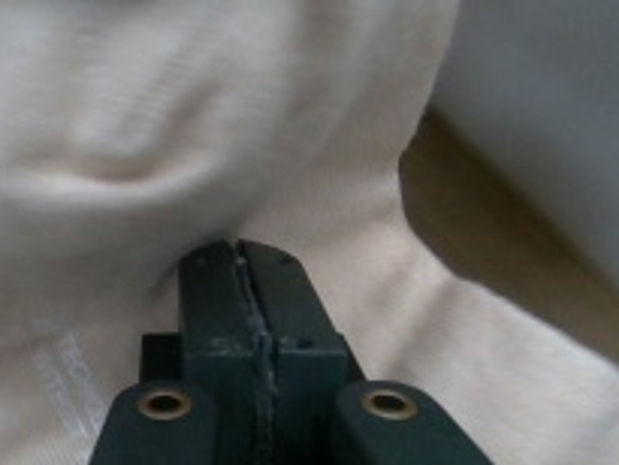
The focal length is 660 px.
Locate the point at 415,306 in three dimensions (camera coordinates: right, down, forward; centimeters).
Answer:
(1.8, 1.4, 12.5)

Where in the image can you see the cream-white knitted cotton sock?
[37, 137]

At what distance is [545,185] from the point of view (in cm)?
12.9

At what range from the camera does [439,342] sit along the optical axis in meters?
0.12

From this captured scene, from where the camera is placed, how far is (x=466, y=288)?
127 mm

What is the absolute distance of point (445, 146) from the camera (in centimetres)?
14.4

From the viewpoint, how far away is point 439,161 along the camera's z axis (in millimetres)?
142

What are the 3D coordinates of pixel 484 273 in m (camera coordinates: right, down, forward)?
(0.031, 0.008, 0.129)

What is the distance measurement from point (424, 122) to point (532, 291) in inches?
1.66

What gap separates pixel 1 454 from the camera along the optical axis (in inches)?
3.81

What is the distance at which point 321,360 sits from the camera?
0.231 ft

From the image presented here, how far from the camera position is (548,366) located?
0.394 feet

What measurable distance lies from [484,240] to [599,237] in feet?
0.06

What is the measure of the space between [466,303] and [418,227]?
1.7 cm
